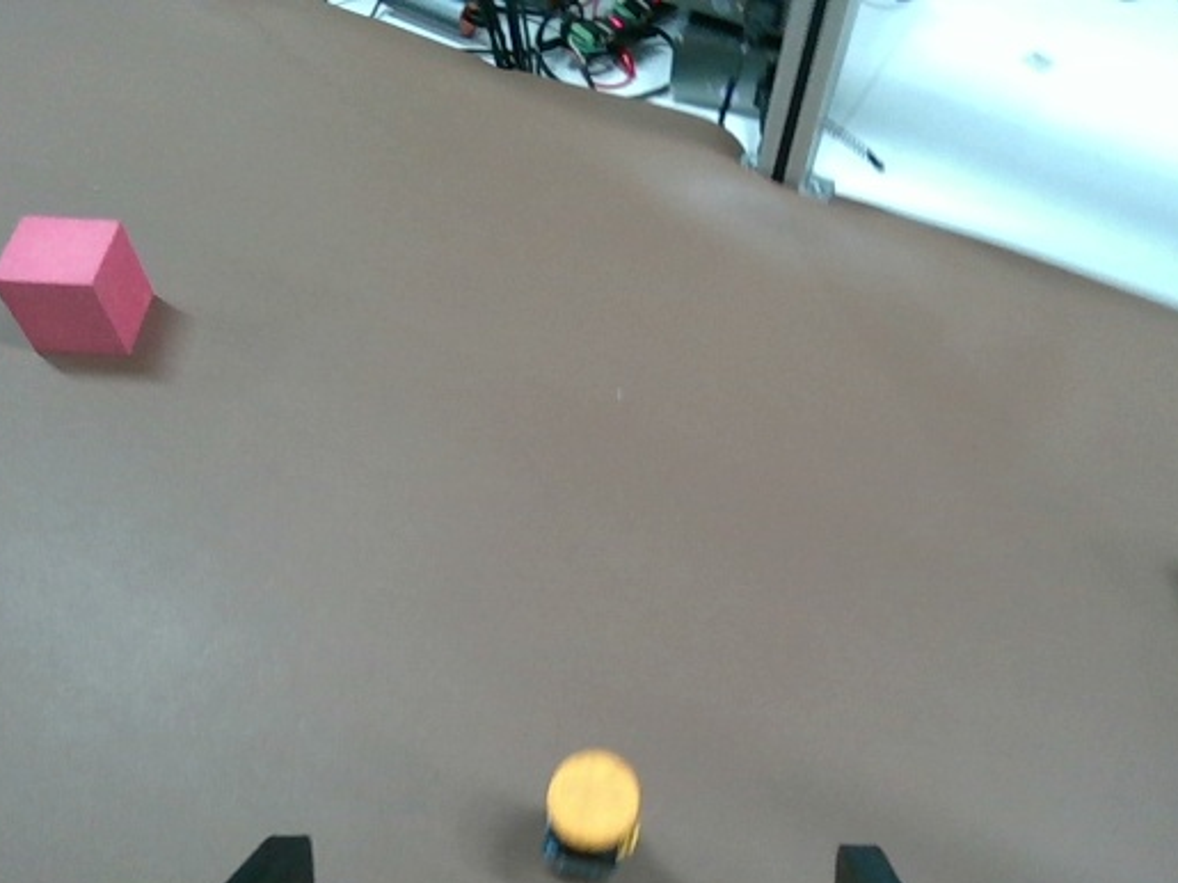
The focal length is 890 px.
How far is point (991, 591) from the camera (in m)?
0.527
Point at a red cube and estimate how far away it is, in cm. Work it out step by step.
Position in the image: (72, 284)
Edge pixels: (72, 218), (72, 353)
Size in the image = 353 - 218 = 135 px
True size ~ 8.2 cm
Depth = focal length * true size / size in the image = 890 * 8.2 / 135 = 54.1 cm
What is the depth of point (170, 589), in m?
0.486
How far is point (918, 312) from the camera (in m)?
0.650
